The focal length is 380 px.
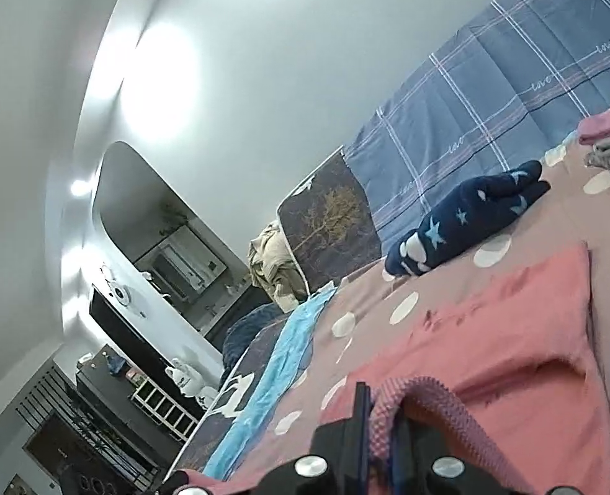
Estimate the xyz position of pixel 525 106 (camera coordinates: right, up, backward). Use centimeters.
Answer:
(61.8, 43.7, -92.9)

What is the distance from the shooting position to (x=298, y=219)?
1.718m

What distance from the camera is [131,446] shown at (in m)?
4.067

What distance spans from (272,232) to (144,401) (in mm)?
3465

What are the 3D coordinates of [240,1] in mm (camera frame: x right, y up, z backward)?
(-363, 1181, -1547)

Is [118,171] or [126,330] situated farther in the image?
[126,330]

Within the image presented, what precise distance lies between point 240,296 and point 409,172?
281.2cm

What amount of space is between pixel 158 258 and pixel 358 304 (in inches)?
148.07

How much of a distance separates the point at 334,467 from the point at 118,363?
4.990 metres

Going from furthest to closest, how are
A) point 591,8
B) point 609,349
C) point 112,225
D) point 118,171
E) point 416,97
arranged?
point 112,225
point 118,171
point 416,97
point 591,8
point 609,349

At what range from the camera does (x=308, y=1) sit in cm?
141.2

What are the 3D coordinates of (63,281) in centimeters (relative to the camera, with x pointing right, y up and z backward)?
(-268.0, -27.5, -358.1)

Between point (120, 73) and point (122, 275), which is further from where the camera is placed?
point (122, 275)

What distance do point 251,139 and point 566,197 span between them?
5.350 feet

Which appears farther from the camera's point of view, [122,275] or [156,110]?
[122,275]

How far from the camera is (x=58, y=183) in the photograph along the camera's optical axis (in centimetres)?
239.8

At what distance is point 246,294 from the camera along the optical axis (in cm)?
378.4

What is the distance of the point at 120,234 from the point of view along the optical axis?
149.53 inches

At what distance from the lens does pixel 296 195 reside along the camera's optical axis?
1731 mm

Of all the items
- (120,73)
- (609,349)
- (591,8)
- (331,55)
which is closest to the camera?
(609,349)

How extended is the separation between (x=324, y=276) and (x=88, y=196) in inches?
94.88

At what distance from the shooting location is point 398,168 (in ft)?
4.385

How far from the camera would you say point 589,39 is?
2.467ft
